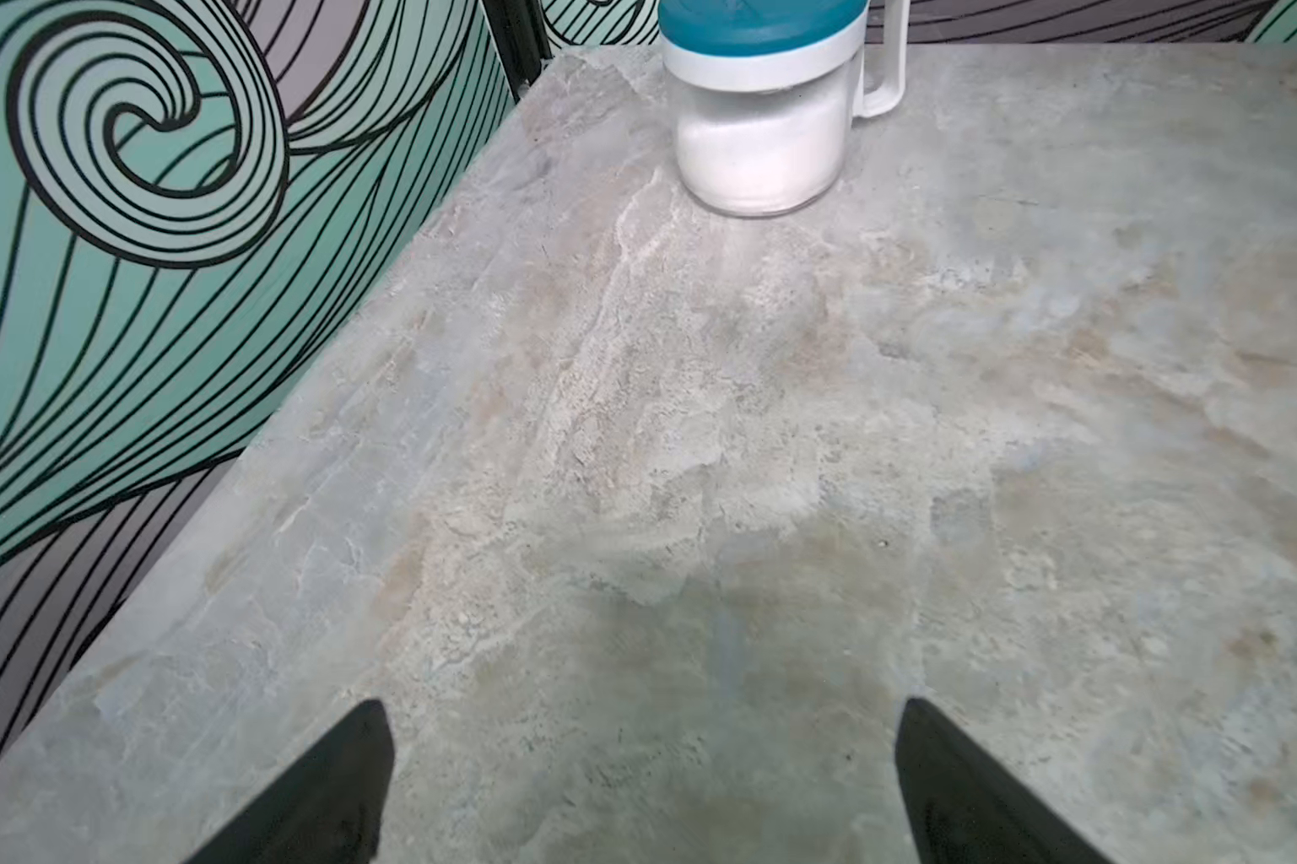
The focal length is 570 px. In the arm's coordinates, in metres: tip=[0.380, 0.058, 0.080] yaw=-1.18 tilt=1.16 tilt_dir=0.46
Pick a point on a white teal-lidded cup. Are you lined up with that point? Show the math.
White teal-lidded cup: at (766, 75)
Spot straight below the gripper: (684, 786)
Error right in the picture ≈ 0.052 m
Error up in the picture ≈ 0.209 m
Picture right, in the arm's axes = (cos(yaw), sin(yaw)) = (cos(-1.18), sin(-1.18)) = (0.381, -0.925)
Picture up, in the arm's axes = (-sin(yaw), cos(yaw)) = (0.925, 0.381)
Move = error right × picture right + error up × picture up = 0.052 × (0.381, -0.925) + 0.209 × (0.925, 0.381) = (0.213, 0.032) m
Goal = tip + move = (0.380, 0.058) + (0.213, 0.032) = (0.593, 0.090) m
Length of the move = √(0.213² + 0.032²) = 0.215 m
Lined up (within 0.02 m)? 0.215 ≥ 0.02, so no
